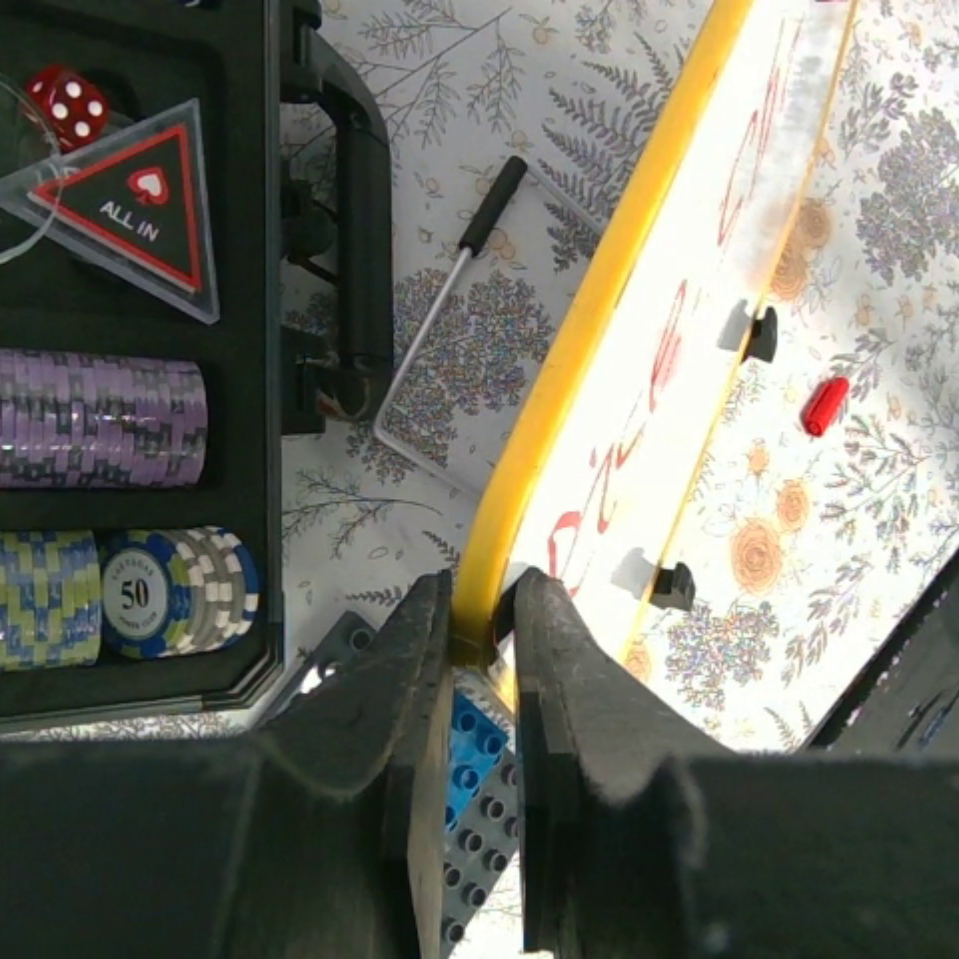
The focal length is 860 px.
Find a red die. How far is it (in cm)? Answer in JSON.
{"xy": [68, 98], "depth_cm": 25.0}
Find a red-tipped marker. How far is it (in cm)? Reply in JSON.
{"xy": [828, 400], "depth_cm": 50.4}
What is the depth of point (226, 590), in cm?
26.2
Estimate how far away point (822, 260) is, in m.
0.517
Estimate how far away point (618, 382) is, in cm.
15.7
